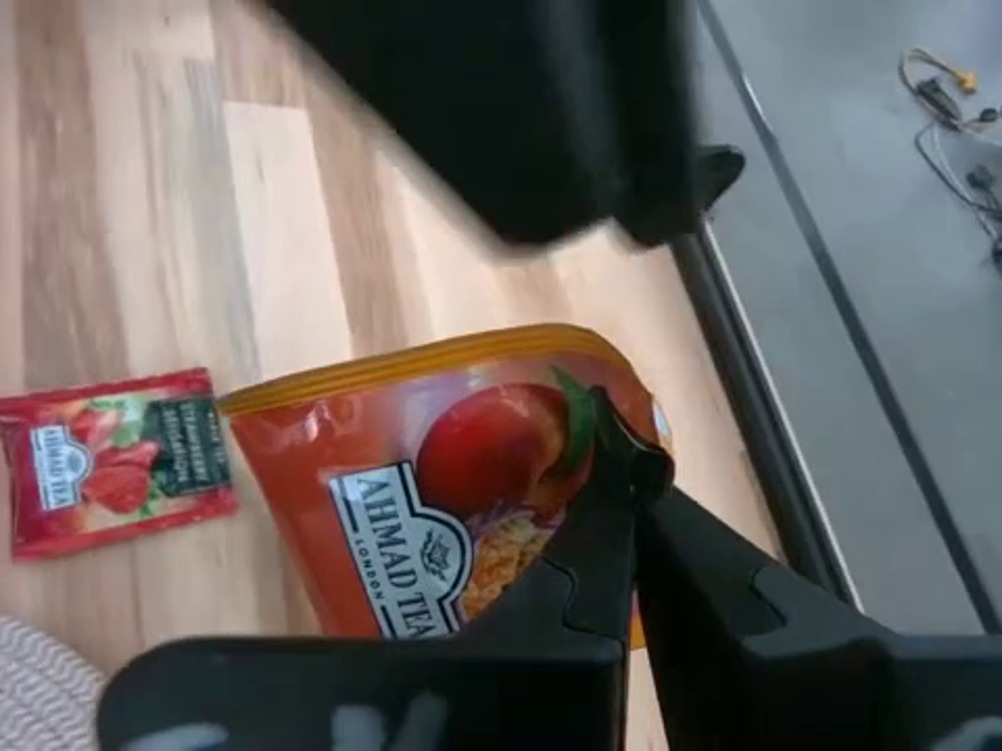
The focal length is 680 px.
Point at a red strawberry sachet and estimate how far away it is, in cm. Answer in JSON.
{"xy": [111, 445], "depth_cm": 26.8}
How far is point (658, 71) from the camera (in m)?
0.086
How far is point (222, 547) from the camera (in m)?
0.277
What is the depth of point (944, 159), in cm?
258.8
